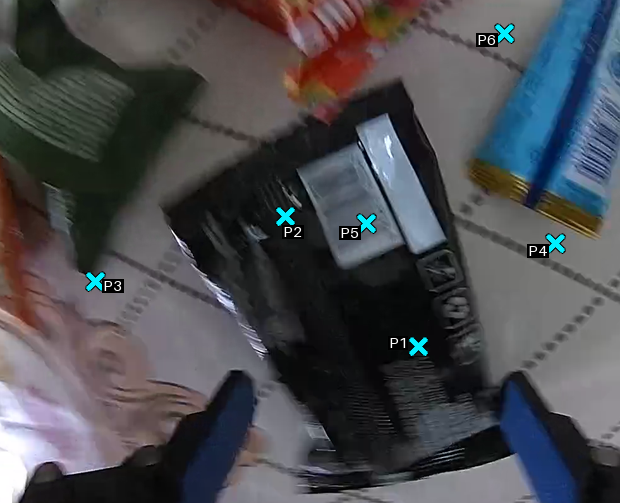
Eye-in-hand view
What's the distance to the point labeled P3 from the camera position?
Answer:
5.8 inches
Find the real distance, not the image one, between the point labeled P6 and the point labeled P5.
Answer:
3.3 inches
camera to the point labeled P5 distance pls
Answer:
4.1 inches
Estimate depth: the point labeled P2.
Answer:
4.3 inches
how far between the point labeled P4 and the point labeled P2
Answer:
3.5 inches
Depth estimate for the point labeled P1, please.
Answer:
4.3 inches
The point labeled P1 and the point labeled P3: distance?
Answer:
5.1 inches
